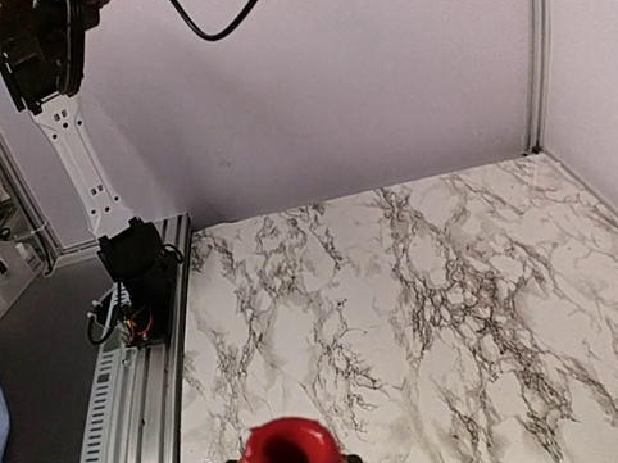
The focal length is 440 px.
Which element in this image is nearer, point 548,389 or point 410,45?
point 548,389

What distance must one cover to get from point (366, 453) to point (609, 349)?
31.7 cm

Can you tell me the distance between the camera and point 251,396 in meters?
0.484

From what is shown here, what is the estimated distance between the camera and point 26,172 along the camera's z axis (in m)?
0.711

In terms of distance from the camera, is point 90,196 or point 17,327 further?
point 17,327

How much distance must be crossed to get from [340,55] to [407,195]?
0.266 meters

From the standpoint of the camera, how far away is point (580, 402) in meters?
0.396

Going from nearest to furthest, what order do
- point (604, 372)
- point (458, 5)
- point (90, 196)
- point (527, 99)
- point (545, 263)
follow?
point (604, 372) < point (90, 196) < point (545, 263) < point (458, 5) < point (527, 99)

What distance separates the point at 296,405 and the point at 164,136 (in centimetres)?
50.8

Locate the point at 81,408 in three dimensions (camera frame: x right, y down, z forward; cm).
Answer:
(-29.9, 23.1, 49.7)

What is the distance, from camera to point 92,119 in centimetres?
68.6

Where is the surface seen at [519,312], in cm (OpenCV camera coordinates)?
(26.8, 9.9, 51.2)

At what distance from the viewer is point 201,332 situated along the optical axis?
1.899ft

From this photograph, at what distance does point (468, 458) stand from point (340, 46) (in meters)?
0.634

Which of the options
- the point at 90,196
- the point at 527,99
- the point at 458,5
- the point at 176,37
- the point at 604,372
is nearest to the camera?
the point at 604,372

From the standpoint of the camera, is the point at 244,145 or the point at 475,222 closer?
the point at 475,222

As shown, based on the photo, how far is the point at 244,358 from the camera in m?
0.532

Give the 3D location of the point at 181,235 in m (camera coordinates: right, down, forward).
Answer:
(-0.231, 0.006, 0.782)

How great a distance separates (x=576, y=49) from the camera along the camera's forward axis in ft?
2.138

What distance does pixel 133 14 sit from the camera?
1.988ft

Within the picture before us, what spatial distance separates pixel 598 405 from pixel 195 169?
0.719 meters

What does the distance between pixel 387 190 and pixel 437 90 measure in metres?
0.216

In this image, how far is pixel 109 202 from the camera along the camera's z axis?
51.3cm
